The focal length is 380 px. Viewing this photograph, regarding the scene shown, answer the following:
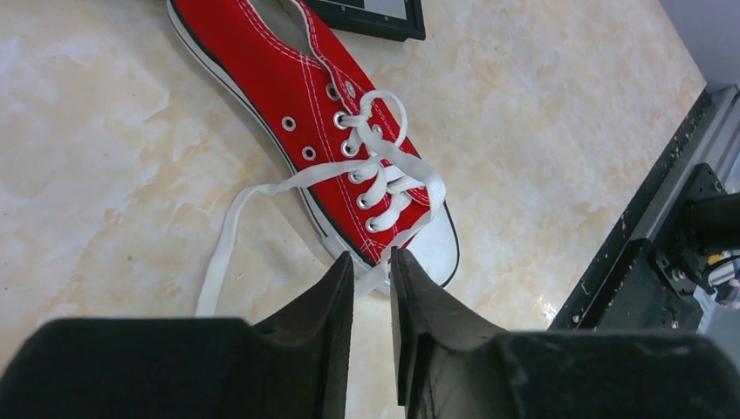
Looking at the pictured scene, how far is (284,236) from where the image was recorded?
0.242m

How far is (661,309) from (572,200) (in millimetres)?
160

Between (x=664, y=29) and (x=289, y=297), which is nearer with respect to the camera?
(x=289, y=297)

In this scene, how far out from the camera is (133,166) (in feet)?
0.694

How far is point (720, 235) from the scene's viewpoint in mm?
408

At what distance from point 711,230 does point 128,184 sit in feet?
1.806

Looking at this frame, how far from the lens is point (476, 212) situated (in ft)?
1.033

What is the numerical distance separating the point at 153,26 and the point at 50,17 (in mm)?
49

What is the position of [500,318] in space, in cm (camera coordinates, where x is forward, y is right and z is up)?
(30.5, 10.1, -8.8)

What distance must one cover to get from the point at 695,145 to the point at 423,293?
1.967 ft

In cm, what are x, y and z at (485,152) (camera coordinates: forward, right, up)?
(33.3, 9.7, 5.1)

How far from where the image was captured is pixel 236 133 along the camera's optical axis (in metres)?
0.240

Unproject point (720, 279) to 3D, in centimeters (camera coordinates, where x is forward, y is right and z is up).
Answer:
(44.7, 41.3, -8.4)

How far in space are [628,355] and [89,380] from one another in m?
0.054

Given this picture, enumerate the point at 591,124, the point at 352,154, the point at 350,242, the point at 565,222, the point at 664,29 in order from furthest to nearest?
the point at 664,29 > the point at 591,124 > the point at 565,222 > the point at 350,242 > the point at 352,154

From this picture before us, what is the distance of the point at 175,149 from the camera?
8.78 inches

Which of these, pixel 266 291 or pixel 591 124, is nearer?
pixel 266 291

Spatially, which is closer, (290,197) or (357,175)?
(357,175)

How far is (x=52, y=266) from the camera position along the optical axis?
0.615 ft

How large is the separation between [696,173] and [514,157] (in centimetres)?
30.9

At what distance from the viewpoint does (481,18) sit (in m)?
0.364

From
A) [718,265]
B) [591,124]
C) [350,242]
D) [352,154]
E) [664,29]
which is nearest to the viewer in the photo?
[352,154]

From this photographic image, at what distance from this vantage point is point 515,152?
13.76 inches
